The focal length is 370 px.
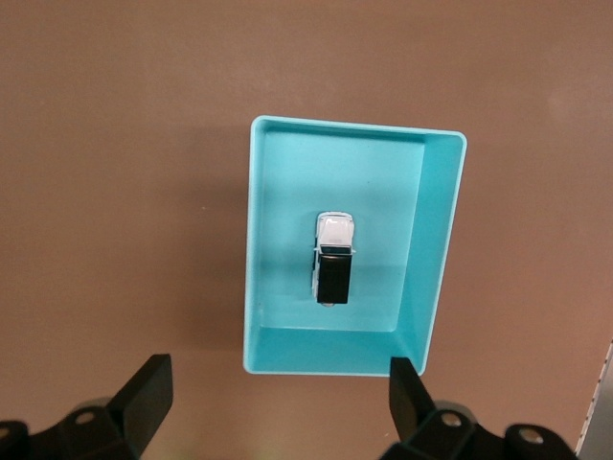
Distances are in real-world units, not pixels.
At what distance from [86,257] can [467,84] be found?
58.1 cm

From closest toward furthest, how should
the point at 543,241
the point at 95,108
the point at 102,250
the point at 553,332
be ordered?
the point at 95,108
the point at 102,250
the point at 543,241
the point at 553,332

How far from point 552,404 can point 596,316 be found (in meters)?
0.18

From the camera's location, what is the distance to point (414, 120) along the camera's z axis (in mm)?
501

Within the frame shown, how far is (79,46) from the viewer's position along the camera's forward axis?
45.4 cm

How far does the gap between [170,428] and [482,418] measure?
537 millimetres

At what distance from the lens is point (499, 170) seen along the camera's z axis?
52.7 cm

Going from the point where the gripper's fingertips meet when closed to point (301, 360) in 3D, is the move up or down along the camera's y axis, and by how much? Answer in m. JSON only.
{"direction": "down", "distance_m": 0.115}

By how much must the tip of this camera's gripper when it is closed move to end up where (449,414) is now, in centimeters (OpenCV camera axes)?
(5.2, -0.7, -5.7)

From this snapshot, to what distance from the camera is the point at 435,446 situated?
9.4 cm

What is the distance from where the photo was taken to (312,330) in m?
0.58

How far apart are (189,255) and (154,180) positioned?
0.12 meters

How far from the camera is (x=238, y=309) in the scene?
562mm

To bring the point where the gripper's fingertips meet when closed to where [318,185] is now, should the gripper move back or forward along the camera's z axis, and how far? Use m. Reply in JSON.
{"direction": "forward", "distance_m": 0.355}

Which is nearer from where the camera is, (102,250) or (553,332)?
(102,250)

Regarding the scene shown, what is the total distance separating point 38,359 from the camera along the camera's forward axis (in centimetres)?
56.5

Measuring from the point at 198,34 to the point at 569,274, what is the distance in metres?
0.64

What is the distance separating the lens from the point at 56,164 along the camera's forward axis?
489mm

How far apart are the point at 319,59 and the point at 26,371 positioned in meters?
0.64

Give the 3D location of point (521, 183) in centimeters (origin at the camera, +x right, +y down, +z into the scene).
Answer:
(30.9, -7.0, 53.4)

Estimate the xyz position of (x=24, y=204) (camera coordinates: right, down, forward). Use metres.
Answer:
(-0.388, -0.037, 0.501)

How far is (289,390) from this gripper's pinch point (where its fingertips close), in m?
0.49

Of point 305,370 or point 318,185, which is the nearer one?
point 305,370

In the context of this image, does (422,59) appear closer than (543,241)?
Yes

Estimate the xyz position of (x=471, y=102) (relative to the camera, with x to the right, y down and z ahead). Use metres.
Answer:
(0.221, -0.175, 0.499)

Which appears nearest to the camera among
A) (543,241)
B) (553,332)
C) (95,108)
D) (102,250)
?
(95,108)

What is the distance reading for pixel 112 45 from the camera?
1.495 ft
